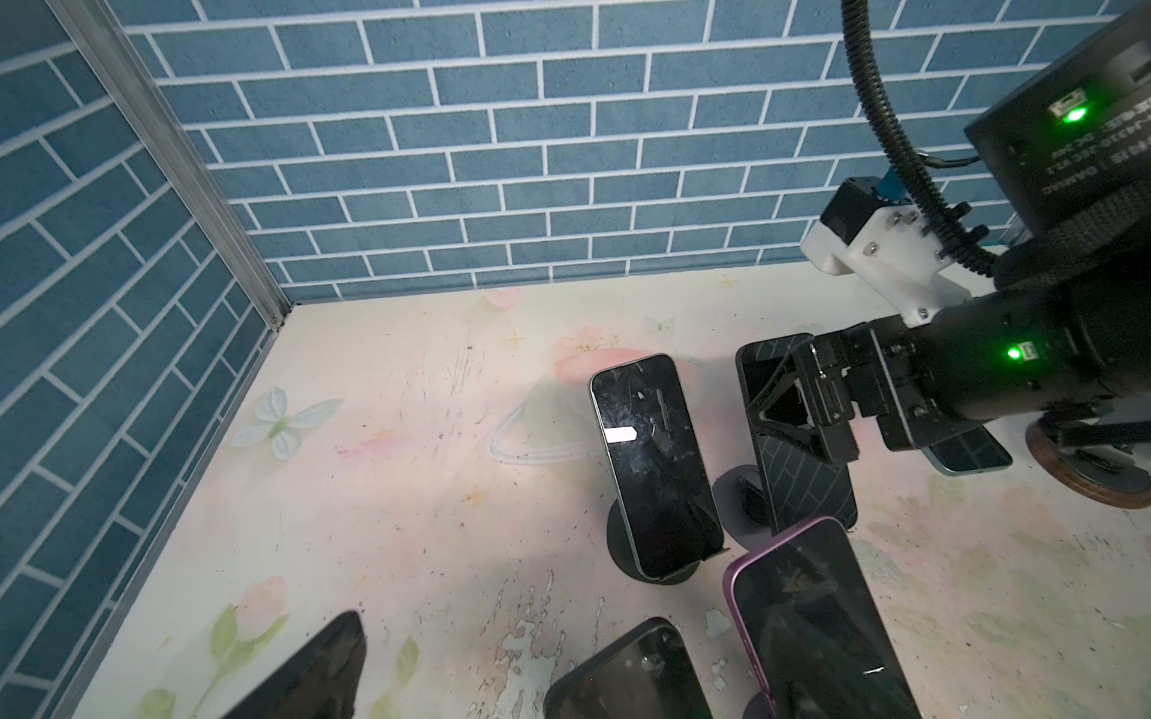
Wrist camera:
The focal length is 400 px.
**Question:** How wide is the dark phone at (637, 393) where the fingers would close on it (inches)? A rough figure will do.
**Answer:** Something like 3 in.

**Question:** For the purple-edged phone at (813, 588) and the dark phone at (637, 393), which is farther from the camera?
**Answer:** The dark phone, it's more distant.

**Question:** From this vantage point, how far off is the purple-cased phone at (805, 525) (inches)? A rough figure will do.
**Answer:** Maybe 8 in.

